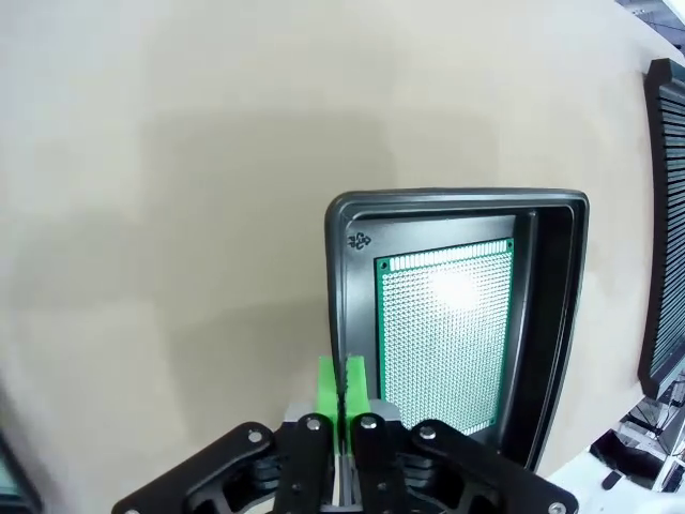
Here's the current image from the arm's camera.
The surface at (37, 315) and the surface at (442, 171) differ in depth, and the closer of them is the surface at (37, 315).
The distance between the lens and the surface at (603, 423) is 43.2 cm.
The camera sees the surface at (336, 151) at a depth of 21.9 cm.
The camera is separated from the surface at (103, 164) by 17.1 cm.
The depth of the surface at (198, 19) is 17.4 cm.
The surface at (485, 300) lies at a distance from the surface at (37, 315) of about 24.0 cm.
